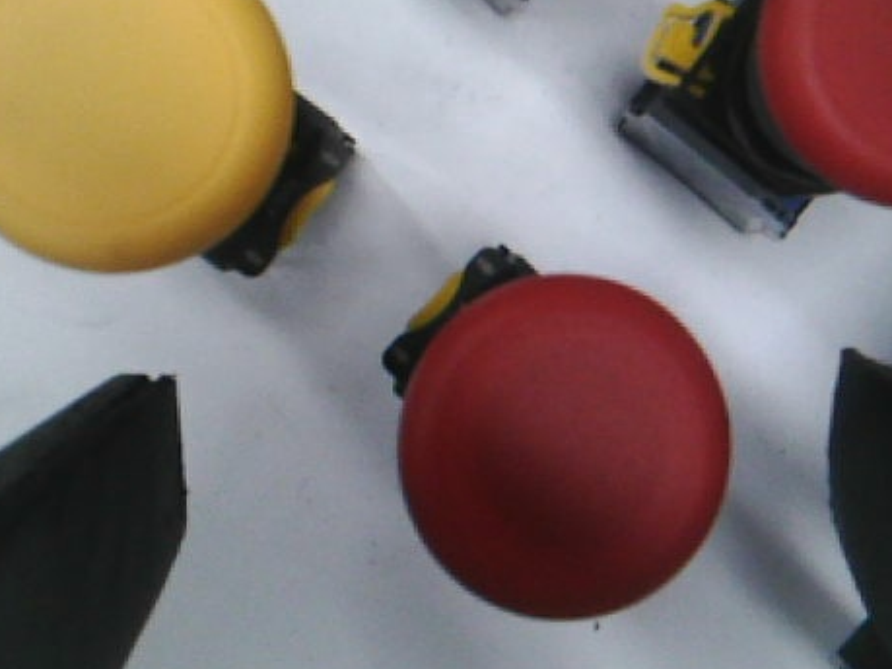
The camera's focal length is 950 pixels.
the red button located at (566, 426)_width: 38 millimetres
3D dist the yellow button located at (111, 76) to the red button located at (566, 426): 63 millimetres
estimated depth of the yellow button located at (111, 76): 104 millimetres
